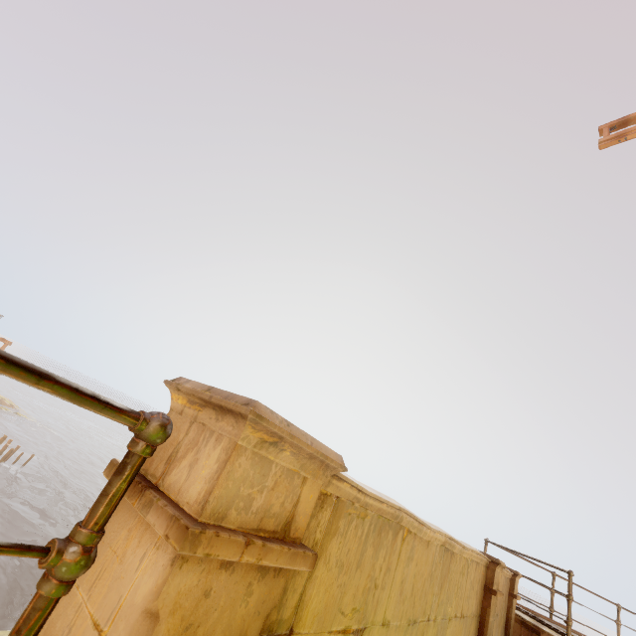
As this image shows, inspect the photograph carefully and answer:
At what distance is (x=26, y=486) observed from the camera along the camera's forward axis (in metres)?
25.7

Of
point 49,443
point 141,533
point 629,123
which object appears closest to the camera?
point 141,533

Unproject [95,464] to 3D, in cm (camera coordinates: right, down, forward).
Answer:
(-2927, 1932, 4191)

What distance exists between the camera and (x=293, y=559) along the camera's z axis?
3.66 feet

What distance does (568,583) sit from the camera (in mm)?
5605

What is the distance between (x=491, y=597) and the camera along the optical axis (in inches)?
164

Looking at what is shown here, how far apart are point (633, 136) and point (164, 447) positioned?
13302mm

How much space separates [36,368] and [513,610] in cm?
829

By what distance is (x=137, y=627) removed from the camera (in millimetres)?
802

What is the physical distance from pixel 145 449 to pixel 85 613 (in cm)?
47

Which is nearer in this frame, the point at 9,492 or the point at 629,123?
the point at 629,123

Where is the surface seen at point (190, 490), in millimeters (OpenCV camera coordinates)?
(-389, 526, 970)

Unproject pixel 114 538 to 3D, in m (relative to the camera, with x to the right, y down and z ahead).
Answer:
(-0.65, 0.70, 1.02)

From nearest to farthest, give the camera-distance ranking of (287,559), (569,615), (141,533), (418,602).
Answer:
(141,533) → (287,559) → (418,602) → (569,615)

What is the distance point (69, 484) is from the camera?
3048 cm

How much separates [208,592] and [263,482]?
316mm

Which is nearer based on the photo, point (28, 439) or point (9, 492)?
point (9, 492)

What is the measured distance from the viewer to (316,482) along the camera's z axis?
1.29 metres

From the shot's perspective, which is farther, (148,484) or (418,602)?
(418,602)

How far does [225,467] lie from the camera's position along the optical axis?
3.12ft

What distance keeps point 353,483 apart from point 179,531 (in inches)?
39.2

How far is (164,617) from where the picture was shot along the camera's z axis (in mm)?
826

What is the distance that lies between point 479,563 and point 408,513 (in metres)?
2.88
